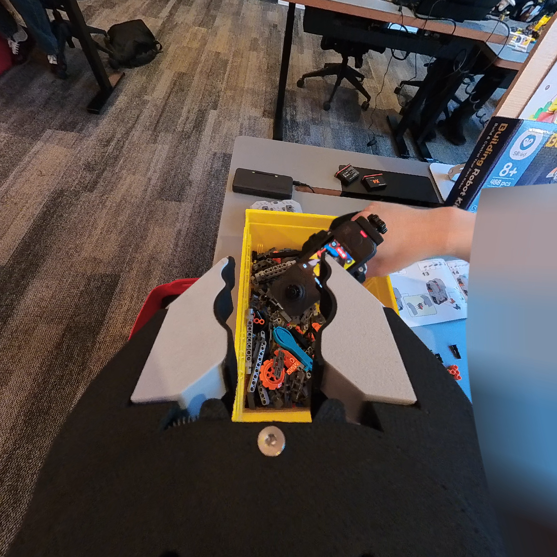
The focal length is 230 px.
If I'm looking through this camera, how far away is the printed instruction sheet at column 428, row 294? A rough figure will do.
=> The z-distance from the camera to the printed instruction sheet at column 428, row 294 is 45 centimetres.
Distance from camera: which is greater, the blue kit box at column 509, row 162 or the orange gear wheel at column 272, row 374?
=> Of the two, the blue kit box at column 509, row 162 and the orange gear wheel at column 272, row 374, the farther is the blue kit box.
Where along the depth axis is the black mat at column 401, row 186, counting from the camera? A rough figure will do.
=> The estimated depth of the black mat at column 401, row 186 from the camera is 60 centimetres.
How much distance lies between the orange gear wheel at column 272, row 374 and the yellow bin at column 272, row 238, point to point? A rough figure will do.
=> The vector from the orange gear wheel at column 272, row 374 to the yellow bin at column 272, row 238 has a length of 22 centimetres.
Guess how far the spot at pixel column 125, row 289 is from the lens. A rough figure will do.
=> Looking through the camera, the spot at pixel column 125, row 289 is about 110 centimetres away.
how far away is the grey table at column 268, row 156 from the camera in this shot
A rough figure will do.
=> The distance from the camera to the grey table at column 268, row 156 is 58 centimetres.
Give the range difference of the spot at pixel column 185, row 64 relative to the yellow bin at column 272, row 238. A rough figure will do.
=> The depth offset of the spot at pixel column 185, row 64 relative to the yellow bin at column 272, row 238 is 169 centimetres.
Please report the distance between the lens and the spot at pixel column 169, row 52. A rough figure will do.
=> The spot at pixel column 169, row 52 sits 217 centimetres from the camera.
